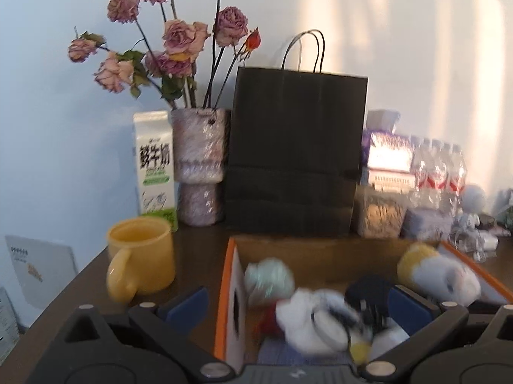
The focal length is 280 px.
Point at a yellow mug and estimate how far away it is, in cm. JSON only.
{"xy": [140, 259], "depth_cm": 31.2}
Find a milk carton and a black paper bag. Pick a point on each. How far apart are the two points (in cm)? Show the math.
Milk carton: pixel (155, 167), depth ≈ 46.8 cm
Black paper bag: pixel (297, 151), depth ≈ 53.1 cm
Gap across the image ≈ 26.3 cm
Depth gap = 53.1 - 46.8 = 6.3 cm
Distance = √(gap across the image² + depth gap²) = √(26.3² + 6.3²) = 27.0 cm
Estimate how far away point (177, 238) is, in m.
0.50
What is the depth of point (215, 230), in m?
0.56
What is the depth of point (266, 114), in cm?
50.8
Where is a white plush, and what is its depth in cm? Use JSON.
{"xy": [308, 327], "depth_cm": 24.9}
